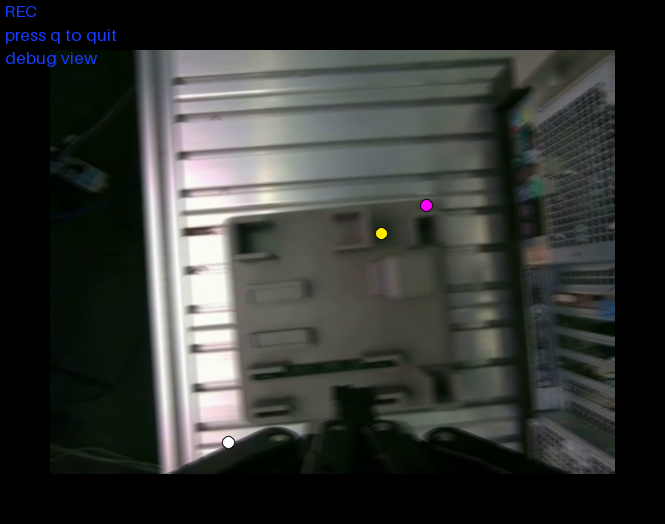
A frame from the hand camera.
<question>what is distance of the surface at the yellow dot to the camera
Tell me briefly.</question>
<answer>0.361 m.</answer>
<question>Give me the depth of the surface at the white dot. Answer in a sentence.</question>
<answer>The surface at the white dot sits about 0.355 m away.</answer>
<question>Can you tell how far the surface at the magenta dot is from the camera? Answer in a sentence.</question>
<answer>The camera is 0.364 m from the surface at the magenta dot.</answer>
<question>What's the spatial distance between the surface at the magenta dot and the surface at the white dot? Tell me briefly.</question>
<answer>Around 0.314 m.</answer>
